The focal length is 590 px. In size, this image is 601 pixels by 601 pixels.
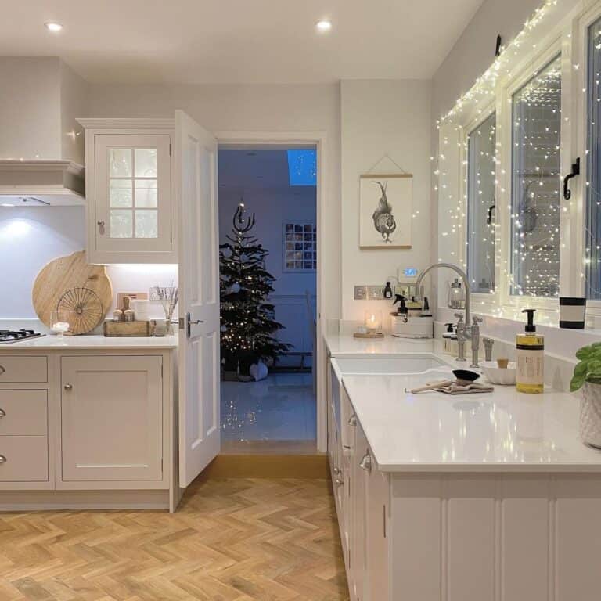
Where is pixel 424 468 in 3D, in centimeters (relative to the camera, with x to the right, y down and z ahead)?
(23, 31, 108)

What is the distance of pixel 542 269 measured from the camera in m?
2.40

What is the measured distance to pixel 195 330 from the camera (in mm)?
3295

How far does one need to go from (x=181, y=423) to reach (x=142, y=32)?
6.61 feet

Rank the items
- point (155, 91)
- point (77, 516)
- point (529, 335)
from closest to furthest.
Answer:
point (529, 335) → point (77, 516) → point (155, 91)

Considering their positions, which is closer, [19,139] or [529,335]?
[529,335]

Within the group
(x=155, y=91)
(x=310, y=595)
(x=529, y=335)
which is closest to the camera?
(x=529, y=335)

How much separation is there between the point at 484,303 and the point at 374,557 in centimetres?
192

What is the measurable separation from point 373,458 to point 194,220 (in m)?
2.33

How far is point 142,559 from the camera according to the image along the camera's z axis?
2.62m

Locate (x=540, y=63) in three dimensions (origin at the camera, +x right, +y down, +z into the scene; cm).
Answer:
(97, -96, 238)

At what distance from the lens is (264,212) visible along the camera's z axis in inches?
317

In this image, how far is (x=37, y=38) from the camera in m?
3.06

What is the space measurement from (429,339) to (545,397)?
1.64 m

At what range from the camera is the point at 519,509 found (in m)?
1.11

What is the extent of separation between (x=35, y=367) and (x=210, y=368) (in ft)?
3.25

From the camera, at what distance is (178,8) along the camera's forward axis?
270 centimetres

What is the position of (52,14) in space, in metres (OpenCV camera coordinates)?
(-1.17, -1.35, 2.77)

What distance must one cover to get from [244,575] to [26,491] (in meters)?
1.46

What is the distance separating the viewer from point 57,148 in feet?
10.8

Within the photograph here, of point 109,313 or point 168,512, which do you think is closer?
point 168,512

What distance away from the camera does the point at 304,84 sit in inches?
147
